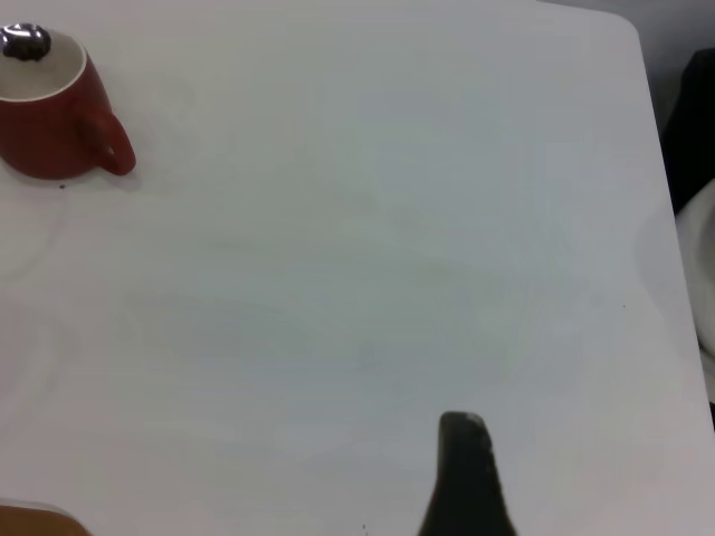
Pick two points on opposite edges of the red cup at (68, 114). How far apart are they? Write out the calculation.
Physical size ≈ 10.9 cm
Edges: (68, 36), (68, 178)
Apparent size = 178 − 36 = 142 px
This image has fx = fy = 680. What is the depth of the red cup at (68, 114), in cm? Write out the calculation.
Distance = focal length × physical size / apparent size = 680 × 10.9 / 142 = 52.2 cm
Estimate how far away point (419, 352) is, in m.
0.510
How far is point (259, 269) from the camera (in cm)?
53.6
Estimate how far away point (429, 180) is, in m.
0.597
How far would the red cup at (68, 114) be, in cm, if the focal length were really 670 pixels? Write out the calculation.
Distance = focal length × physical size / apparent size = 670 × 10.9 / 142 = 51.4 cm
